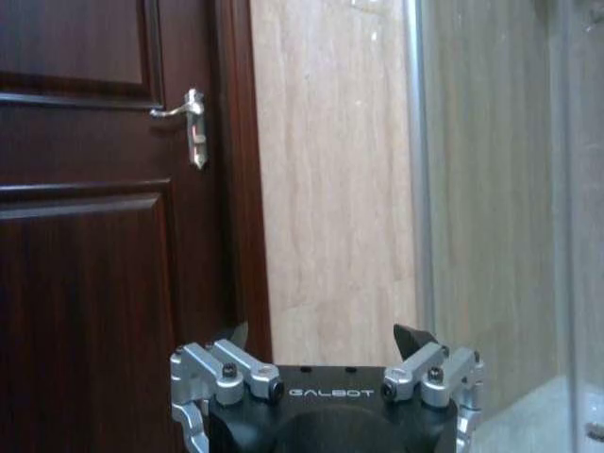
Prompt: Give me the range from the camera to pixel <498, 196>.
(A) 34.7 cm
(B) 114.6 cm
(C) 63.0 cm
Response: B

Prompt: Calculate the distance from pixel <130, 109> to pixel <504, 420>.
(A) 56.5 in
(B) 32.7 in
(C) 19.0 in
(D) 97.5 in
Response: A

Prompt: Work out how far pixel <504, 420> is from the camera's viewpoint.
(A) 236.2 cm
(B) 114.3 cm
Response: B

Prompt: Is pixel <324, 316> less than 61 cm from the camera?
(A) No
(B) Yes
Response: A

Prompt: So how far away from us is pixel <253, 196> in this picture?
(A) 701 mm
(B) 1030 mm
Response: A

